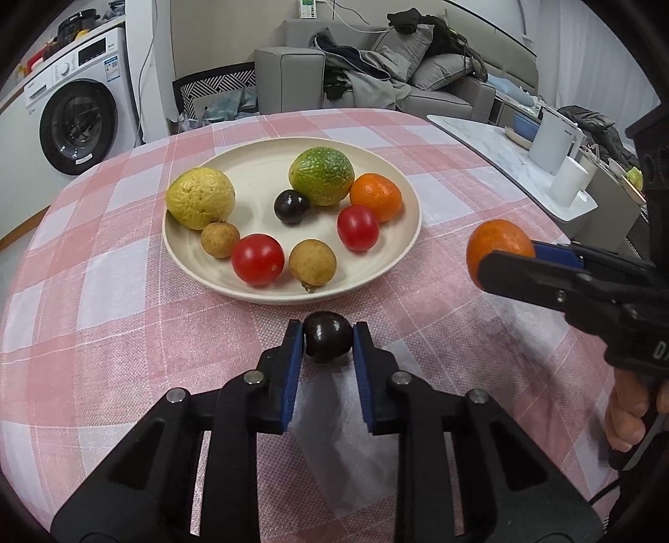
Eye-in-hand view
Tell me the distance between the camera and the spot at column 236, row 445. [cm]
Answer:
The spot at column 236, row 445 lies at roughly 5.0 cm from the camera.
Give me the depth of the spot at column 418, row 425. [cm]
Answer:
The distance between the lens and the spot at column 418, row 425 is 5.7 cm.
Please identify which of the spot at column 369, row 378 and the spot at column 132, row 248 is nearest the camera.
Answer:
Of the spot at column 369, row 378 and the spot at column 132, row 248, the camera is closer to the spot at column 369, row 378.
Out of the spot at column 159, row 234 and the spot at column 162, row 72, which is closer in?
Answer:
In this photo, of the spot at column 159, row 234 and the spot at column 162, row 72, the one closer to the camera is the spot at column 159, row 234.
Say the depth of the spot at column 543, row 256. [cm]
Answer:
The z-distance from the camera to the spot at column 543, row 256 is 10.4 cm.
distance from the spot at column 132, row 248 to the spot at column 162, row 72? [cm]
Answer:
Taking depth into account, the spot at column 132, row 248 and the spot at column 162, row 72 are 122.6 cm apart.
